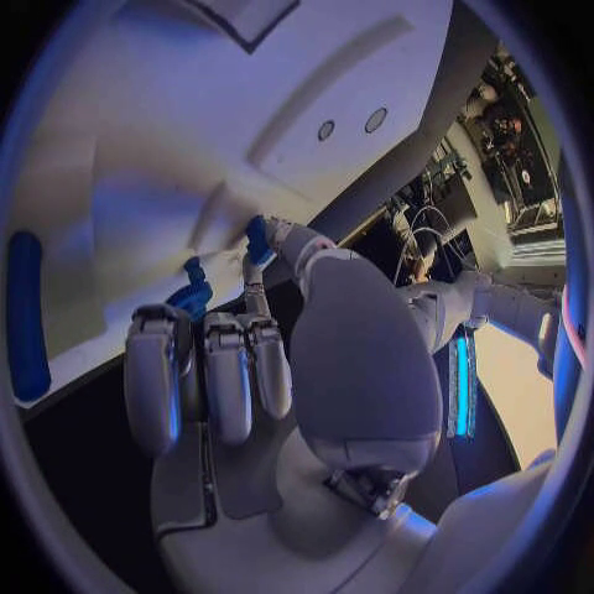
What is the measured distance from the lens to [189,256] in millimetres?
117

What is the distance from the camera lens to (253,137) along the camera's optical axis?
0.068 meters

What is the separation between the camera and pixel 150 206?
58 millimetres

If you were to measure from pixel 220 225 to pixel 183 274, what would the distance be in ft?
0.189

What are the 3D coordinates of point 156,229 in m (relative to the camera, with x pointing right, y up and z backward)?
(-0.076, 0.030, -0.071)

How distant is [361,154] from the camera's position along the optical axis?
0.433 feet

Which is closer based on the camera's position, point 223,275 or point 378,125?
point 378,125

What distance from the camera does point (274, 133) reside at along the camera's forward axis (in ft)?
0.231

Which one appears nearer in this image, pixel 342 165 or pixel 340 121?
pixel 340 121

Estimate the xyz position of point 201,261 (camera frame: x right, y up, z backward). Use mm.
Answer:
(-83, 25, -136)

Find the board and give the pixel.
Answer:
[187,124]

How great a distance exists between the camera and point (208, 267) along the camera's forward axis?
15.5 cm

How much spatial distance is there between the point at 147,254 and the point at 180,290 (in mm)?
72

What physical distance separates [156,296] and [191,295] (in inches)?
1.39

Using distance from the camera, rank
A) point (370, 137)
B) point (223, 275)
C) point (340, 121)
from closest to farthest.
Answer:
point (340, 121)
point (370, 137)
point (223, 275)

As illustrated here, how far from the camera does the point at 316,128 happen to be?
79 mm

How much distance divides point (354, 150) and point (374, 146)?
0.107ft

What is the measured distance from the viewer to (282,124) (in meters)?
0.068
